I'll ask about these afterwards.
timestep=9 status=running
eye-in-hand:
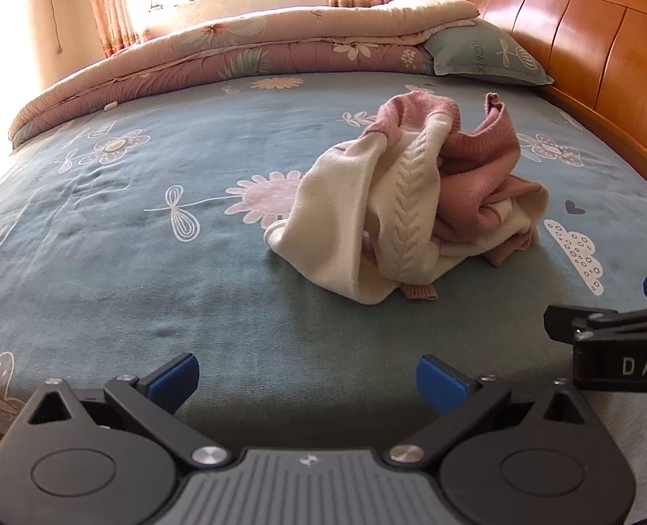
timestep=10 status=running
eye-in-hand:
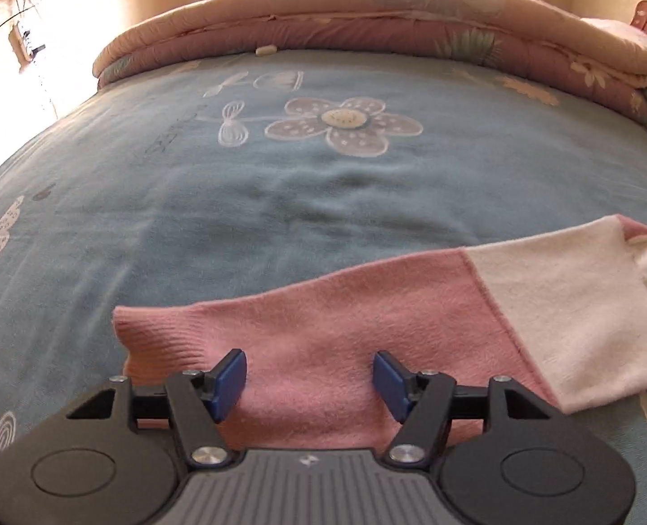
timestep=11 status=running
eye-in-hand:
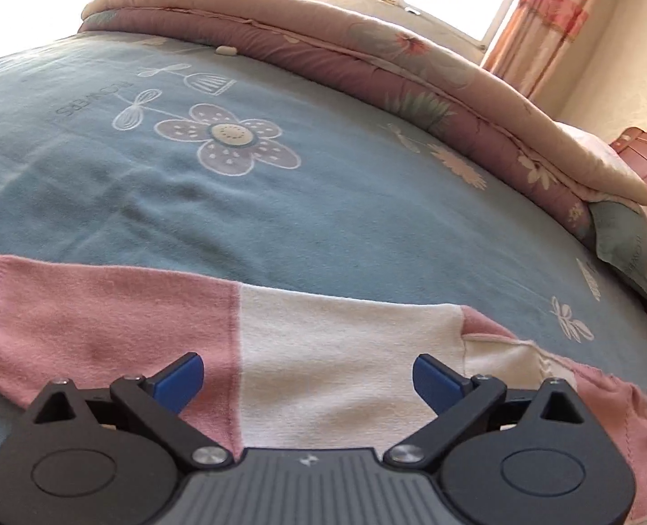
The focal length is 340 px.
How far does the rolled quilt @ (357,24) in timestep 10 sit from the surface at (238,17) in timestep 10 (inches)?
12.1 inches
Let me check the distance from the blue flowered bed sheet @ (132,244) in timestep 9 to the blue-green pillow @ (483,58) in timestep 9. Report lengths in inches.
42.2 inches
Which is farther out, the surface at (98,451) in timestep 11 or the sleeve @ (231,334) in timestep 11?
The sleeve @ (231,334) in timestep 11
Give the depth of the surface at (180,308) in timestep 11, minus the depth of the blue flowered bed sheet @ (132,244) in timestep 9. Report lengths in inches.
-7.0 inches
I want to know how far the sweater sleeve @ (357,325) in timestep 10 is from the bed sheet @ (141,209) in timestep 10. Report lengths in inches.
8.6 inches
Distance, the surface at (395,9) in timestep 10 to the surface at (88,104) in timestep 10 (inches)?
30.0 inches
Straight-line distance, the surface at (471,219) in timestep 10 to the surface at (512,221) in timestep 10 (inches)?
1.5 inches
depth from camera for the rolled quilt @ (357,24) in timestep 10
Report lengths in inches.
25.2 inches
